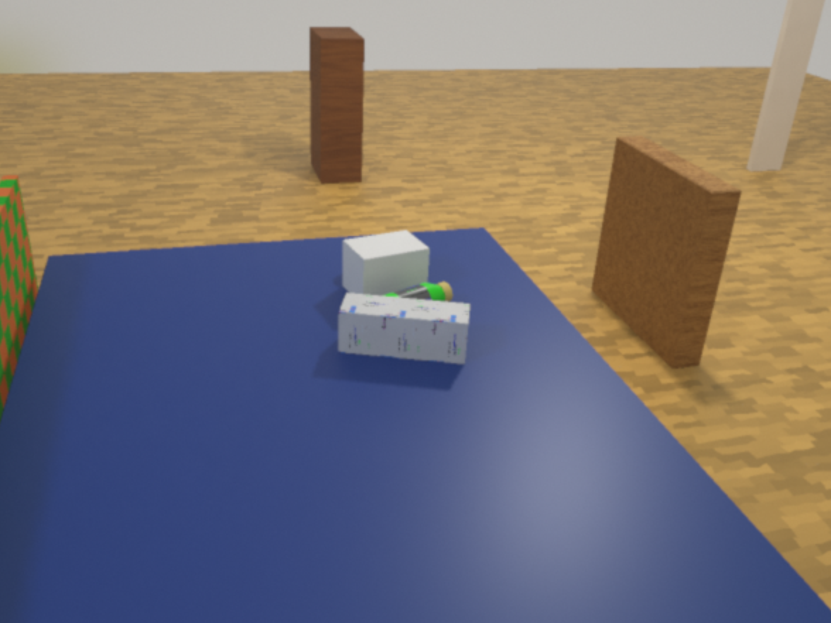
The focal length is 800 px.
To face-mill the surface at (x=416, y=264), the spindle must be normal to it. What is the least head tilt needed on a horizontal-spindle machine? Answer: 0 degrees
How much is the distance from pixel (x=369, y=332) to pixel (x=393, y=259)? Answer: 156mm
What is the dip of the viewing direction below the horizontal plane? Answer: 28 degrees
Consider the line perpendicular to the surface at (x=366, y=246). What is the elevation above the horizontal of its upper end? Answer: 90 degrees
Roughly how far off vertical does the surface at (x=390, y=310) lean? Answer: 88 degrees
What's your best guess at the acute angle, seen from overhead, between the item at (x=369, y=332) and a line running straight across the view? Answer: 6 degrees
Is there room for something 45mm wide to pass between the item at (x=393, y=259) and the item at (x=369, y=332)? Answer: yes
